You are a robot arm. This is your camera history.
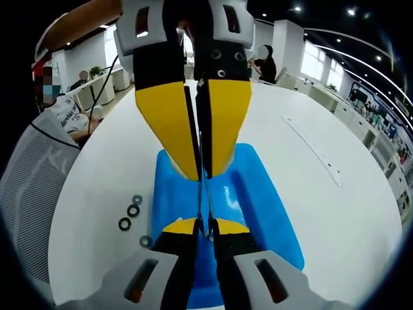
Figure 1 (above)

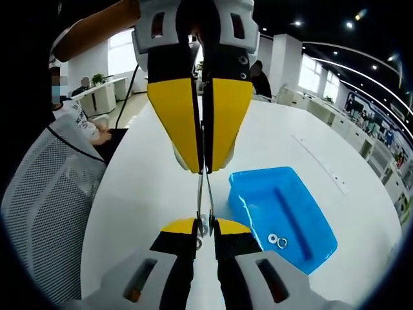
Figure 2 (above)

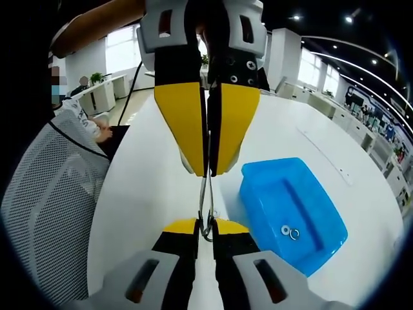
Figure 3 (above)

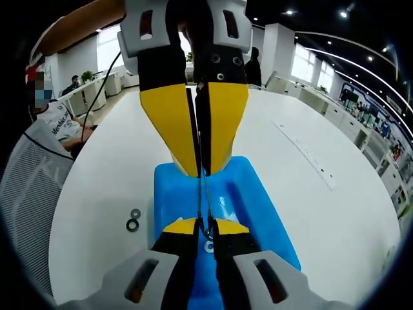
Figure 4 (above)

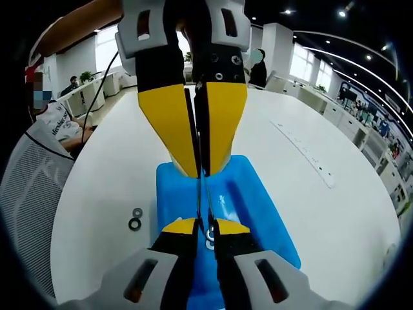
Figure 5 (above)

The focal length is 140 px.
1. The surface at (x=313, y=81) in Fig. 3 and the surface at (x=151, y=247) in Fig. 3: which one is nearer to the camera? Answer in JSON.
{"value": "surface at (x=151, y=247) in Fig. 3"}
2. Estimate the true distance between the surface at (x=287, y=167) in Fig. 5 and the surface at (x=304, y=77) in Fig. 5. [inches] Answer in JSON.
{"value_in": 227.4}
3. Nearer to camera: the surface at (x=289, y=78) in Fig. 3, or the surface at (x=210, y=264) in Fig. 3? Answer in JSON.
{"value": "surface at (x=210, y=264) in Fig. 3"}
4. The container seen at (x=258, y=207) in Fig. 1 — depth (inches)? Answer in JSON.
{"value_in": 5.7}
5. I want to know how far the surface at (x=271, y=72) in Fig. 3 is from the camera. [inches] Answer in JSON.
{"value_in": 129.3}
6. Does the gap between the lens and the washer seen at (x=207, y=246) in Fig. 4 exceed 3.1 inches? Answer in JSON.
{"value": true}
